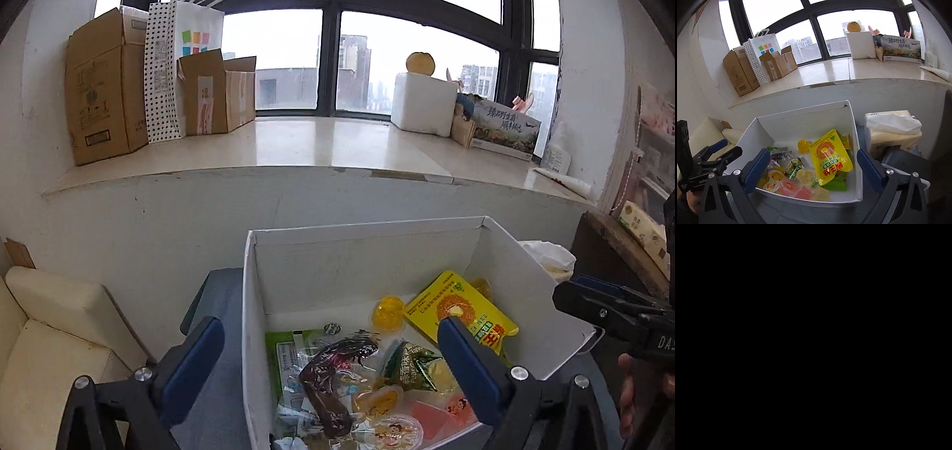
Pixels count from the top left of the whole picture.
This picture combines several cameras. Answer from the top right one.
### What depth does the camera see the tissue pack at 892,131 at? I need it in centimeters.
15.2

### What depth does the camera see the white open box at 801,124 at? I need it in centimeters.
29.0

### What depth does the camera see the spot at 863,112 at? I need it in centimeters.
34.9

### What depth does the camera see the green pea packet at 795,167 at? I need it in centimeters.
22.9

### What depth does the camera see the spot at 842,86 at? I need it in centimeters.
32.0

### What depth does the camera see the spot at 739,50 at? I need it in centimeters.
50.9

